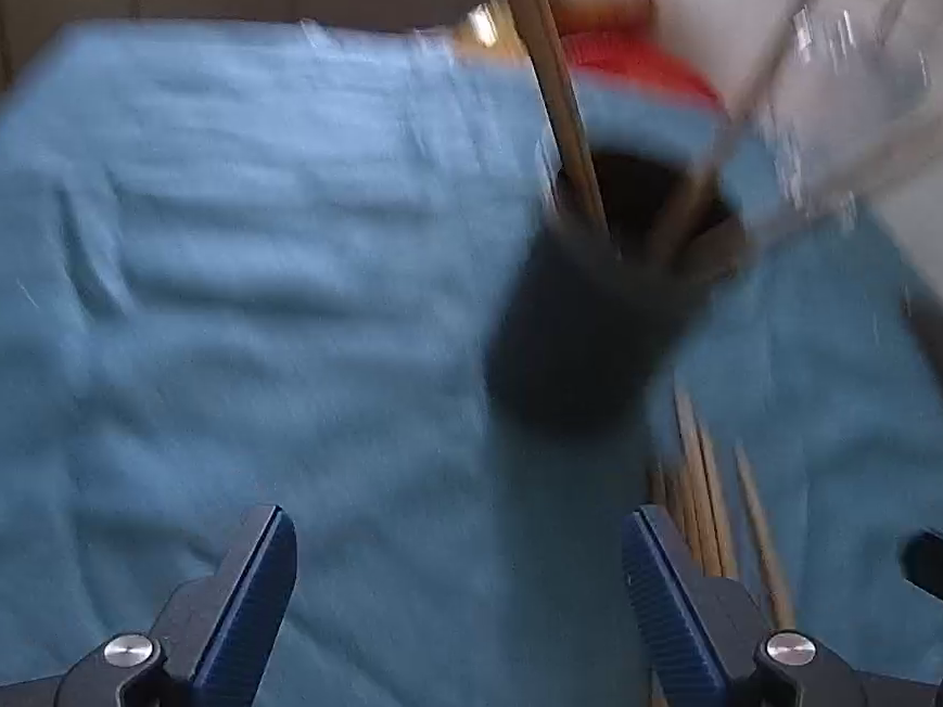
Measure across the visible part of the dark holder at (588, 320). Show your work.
Physical size ~ 11.7 cm
Edge pixels: (559, 433), (661, 163)
Size in the image = sqrt((661 - 559)**2 + (433 - 163)**2) = 289 px
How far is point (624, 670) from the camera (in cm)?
20.9
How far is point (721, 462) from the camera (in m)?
0.284
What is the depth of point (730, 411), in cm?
30.7
